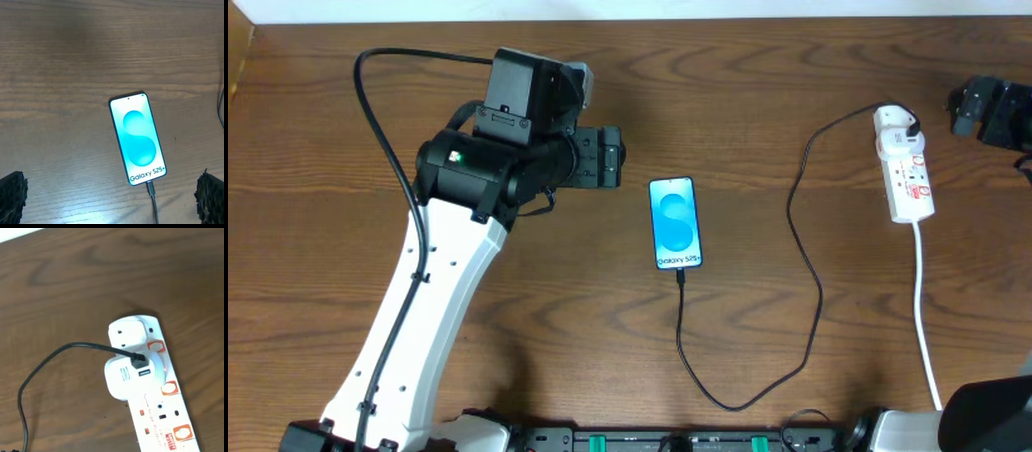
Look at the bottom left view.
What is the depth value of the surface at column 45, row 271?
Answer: Approx. 458 millimetres.
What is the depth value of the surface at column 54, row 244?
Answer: Approx. 471 millimetres.
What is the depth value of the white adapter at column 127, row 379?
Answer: Approx. 319 millimetres.
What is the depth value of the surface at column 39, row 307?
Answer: Approx. 440 millimetres.
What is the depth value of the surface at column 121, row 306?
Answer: Approx. 415 millimetres.
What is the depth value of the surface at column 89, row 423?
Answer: Approx. 370 millimetres.
